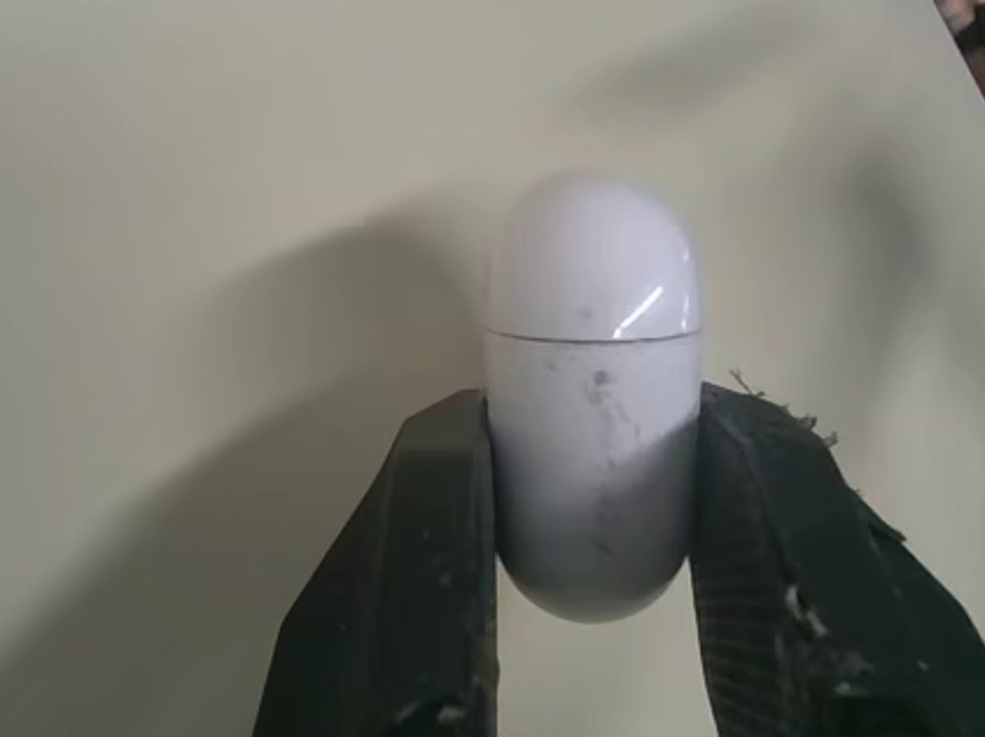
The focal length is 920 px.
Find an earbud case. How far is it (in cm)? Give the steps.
Position in the image: (589, 390)
Edges: (592, 178), (592, 621)
Size in pixels = 621 − 178 = 443 px
Actual size ≈ 4.1 cm
Depth = focal length × actual size / size in pixels = 920 × 4.1 / 443 = 8.5 cm
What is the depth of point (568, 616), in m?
0.09
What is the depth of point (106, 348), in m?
0.09
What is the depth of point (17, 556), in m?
0.08
